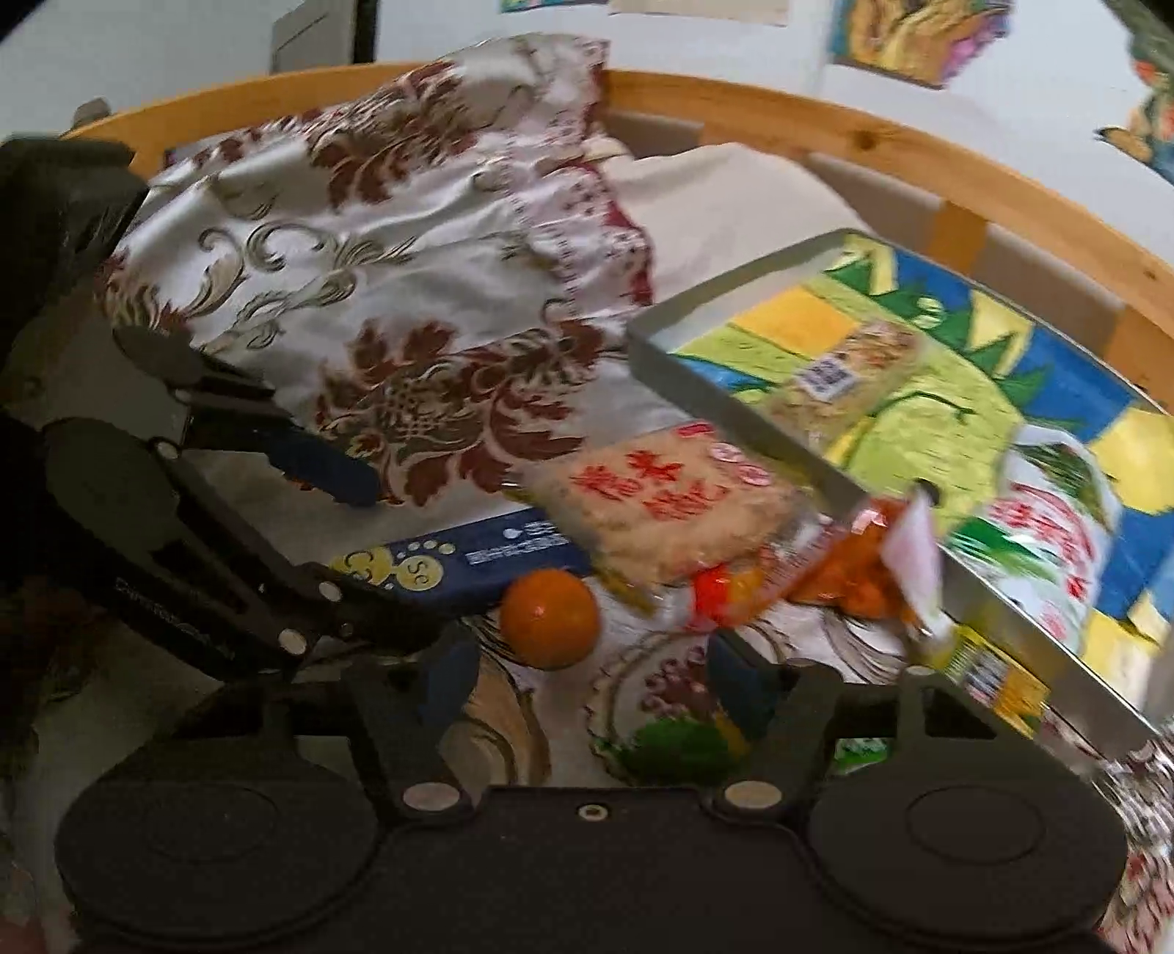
Question: I'm curious how wide the small orange at [548, 617] is. I need it in mm.
Answer: 33

Question: Please determine how far apart the blue packet at [458, 571] and the small orange at [548, 617] are. I need it in mm.
Answer: 38

Question: Estimate the camera's range to the small orange at [548, 617]. I need it in mm.
Answer: 176

Question: Need depth of the blue packet at [458, 571] from the camera. I need it in mm.
Answer: 189

